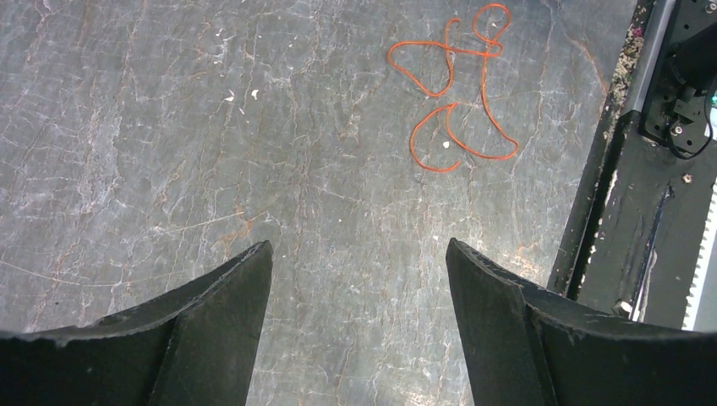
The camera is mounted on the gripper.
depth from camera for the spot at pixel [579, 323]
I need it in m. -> Around 0.070 m.
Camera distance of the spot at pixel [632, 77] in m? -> Around 0.431 m.
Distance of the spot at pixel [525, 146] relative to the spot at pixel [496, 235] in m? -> Around 0.104 m.
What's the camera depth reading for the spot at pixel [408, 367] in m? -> Around 0.341 m.
